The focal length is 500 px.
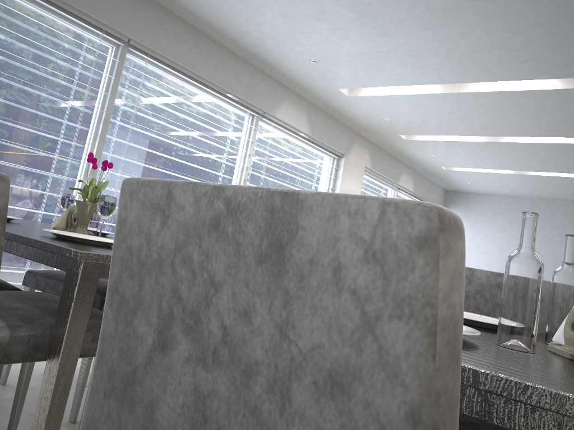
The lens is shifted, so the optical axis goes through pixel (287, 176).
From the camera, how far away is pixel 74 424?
1.70 metres

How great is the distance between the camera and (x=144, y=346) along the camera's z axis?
478mm

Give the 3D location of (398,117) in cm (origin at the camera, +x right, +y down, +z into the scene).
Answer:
(133, -70, 592)

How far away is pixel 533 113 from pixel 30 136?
4.55 metres

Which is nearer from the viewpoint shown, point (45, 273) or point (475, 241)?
point (45, 273)

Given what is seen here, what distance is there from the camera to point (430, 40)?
3.85 metres

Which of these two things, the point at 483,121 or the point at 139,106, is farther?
the point at 483,121

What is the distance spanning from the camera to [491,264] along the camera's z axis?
30.8ft

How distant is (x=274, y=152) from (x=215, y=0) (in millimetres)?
2219

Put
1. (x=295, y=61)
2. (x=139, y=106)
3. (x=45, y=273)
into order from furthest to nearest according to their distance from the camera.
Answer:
(x=295, y=61), (x=139, y=106), (x=45, y=273)

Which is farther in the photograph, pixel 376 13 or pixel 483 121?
pixel 483 121

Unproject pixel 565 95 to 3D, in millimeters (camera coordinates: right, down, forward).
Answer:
(2470, -716, 4397)

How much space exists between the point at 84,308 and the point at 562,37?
357 cm

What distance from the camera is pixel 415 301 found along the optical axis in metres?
0.30

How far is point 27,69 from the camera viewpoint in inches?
135

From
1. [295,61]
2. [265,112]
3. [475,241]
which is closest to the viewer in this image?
[295,61]

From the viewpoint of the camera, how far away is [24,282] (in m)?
1.98

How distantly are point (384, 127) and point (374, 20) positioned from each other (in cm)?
289

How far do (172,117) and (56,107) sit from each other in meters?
1.09

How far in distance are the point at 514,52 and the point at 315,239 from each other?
3.96 metres

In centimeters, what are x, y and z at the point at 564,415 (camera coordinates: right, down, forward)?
(25, 21, 44)

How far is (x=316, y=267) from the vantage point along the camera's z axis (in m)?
0.36

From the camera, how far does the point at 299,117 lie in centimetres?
581
